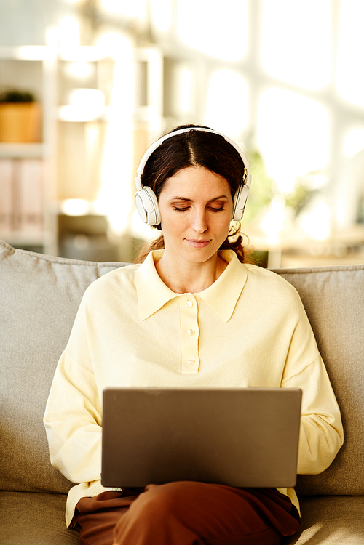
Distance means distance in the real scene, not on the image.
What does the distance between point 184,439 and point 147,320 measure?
26.4 inches

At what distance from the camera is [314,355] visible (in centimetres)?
240

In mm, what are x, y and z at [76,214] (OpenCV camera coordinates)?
(-644, -352, 6934)

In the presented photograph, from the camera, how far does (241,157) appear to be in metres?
2.47

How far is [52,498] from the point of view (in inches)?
98.8

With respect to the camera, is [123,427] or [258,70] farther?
[258,70]

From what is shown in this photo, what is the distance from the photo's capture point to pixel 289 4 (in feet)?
23.1

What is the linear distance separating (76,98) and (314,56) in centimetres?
153

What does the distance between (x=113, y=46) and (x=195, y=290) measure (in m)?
4.61

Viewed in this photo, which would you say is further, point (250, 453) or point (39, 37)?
point (39, 37)

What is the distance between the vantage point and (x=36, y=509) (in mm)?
2361

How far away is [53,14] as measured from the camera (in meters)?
6.95

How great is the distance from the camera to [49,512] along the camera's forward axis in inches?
92.8

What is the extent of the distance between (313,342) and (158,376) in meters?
0.38

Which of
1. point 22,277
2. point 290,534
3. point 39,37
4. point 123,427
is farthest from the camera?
point 39,37

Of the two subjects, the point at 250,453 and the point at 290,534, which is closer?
the point at 250,453

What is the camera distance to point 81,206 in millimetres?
6922

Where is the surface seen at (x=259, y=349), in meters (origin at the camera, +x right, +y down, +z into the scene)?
(0.16, 0.16, 2.33)

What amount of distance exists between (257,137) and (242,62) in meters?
0.49

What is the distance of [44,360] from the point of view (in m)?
2.61

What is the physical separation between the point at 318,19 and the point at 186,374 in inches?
205

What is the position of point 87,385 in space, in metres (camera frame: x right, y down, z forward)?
(-0.20, 0.24, 2.38)

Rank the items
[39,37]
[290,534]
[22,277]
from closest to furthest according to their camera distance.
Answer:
1. [290,534]
2. [22,277]
3. [39,37]
